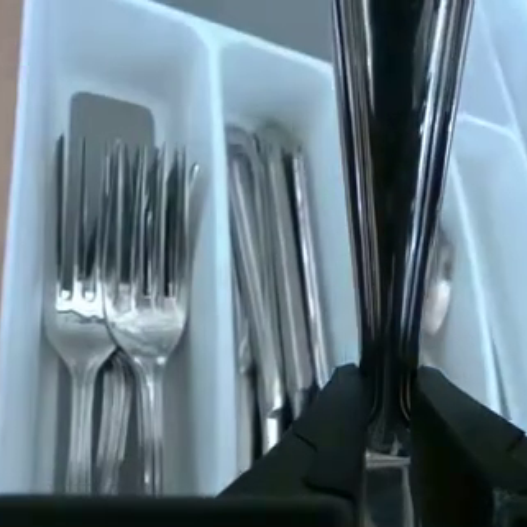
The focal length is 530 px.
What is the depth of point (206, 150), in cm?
19.1
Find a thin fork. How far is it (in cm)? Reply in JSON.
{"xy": [145, 279], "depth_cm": 18.0}
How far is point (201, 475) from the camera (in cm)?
16.6
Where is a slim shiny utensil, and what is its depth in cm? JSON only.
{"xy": [76, 330], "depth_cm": 16.6}
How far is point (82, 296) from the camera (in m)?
0.169
